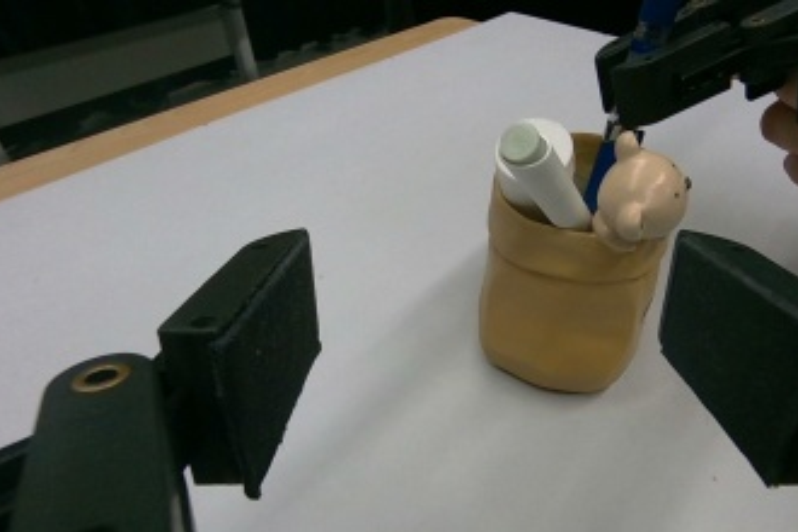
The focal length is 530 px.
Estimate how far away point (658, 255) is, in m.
0.185
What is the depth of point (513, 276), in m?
0.192
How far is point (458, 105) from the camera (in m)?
0.429
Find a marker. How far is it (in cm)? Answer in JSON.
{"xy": [528, 155], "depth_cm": 12.7}
